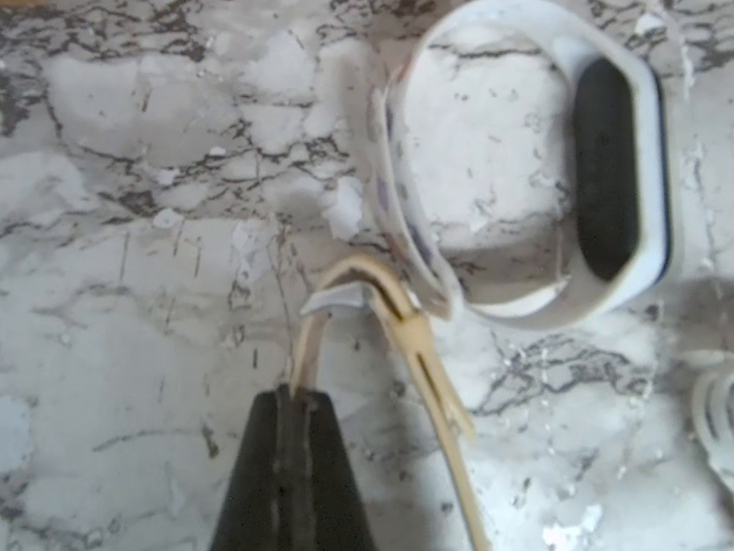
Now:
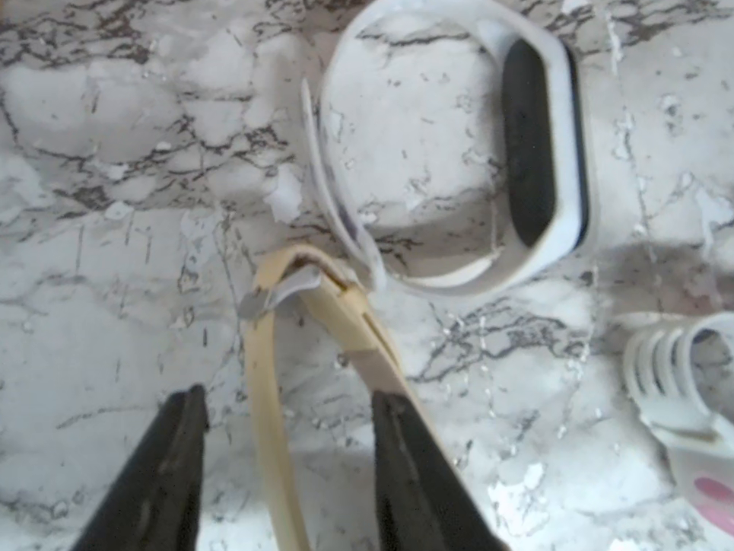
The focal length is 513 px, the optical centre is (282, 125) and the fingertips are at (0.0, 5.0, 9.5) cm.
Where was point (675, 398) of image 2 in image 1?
out of view
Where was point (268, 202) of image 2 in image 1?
[326, 217]
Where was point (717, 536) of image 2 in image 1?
out of view
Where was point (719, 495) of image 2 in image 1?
out of view
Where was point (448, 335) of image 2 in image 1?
[509, 366]
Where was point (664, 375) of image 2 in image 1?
out of view
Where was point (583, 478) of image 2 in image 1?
[642, 522]
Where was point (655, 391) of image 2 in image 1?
[730, 437]
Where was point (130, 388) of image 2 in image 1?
[173, 410]
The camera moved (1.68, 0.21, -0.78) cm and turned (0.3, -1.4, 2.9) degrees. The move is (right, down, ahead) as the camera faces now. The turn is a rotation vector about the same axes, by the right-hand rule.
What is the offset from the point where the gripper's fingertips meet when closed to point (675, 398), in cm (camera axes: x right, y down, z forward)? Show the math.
Match in image 1: out of view, so can't triangulate
Depth ~ 10.6 cm
Right of the camera ~ 8.1 cm
Down from the camera ~ 5.3 cm
From the fingertips = (right, down, depth) - fingertips = (8.1, 5.3, 10.6) - (0.0, 5.0, 9.5) = (8.1, 0.3, 1.1) cm
Would the fingertips close on that exact spot? no
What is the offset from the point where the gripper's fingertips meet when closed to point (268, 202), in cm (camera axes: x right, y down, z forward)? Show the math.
Match in image 1: (326, 217)
Lens distortion: small
With the camera's turn undone = (326, 217) rotated by (-0.3, 1.4, -2.9) degrees = (343, 217)
Shift in x = 343 - 268 = 75 px
Pixels from centre = 343 - 282 = 61 px
Depth = (focal length * move right - pixels from centre * move ahead) / shift = (513 * 1.68 - 61 * (-0.78)) / 75 = (861.84 - (-47.58)) / 75 = 909.42 / 75 = 12.1 cm
Right of the camera = (x - centre x) * depth / focal length = (268 - 282) * 12.1 / 513 = -0.3 cm
Down from the camera = (y - centre y) * depth / focal length = (202 - 125) * 12.1 / 513 = 1.8 cm
From the fingertips = (right, down, depth) - fingertips = (-0.3, 1.8, 12.1) - (0.0, 5.0, 9.5) = (-0.3, -3.2, 2.6) cm
Would the fingertips close on that exact spot? no
